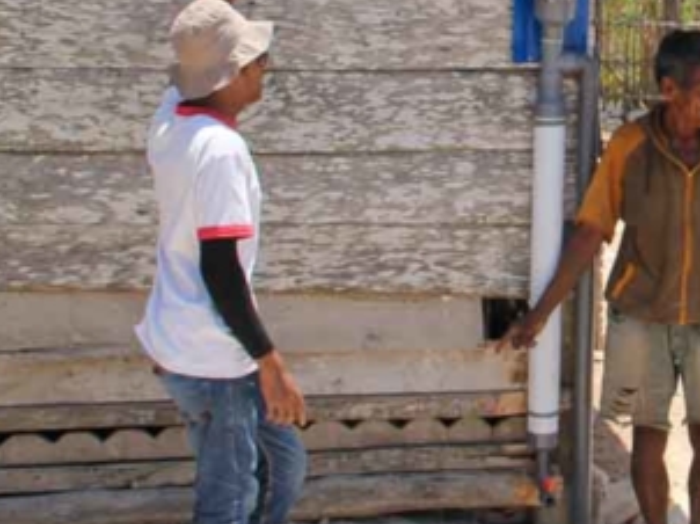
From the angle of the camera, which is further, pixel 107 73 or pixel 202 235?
pixel 107 73

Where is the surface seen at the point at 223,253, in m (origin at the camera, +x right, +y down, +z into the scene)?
(-0.28, -0.02, 3.72)

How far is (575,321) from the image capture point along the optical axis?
4.96 m

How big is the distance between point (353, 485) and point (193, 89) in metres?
1.61

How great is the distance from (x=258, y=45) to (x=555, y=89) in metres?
1.13

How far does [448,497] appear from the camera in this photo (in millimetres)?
4968

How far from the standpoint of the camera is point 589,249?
4.67 m

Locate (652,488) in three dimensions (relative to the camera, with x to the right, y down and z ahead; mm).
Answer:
(908, 679, 4881)

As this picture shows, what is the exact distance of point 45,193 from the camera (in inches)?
180

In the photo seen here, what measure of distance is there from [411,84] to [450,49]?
15 centimetres

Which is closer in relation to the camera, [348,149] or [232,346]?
[232,346]

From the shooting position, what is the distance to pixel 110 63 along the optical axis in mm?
4512

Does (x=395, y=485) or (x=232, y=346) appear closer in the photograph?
(x=232, y=346)

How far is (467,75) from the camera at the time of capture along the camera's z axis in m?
4.65

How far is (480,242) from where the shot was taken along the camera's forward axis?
4.75 m

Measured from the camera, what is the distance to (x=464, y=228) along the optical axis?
4.73 metres

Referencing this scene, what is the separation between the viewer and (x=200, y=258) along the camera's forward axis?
3.76m

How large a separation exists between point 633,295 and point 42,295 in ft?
5.58

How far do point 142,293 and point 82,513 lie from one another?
2.20 ft

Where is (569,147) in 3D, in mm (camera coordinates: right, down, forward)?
(651, -341, 4824)

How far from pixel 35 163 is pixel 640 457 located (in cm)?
197
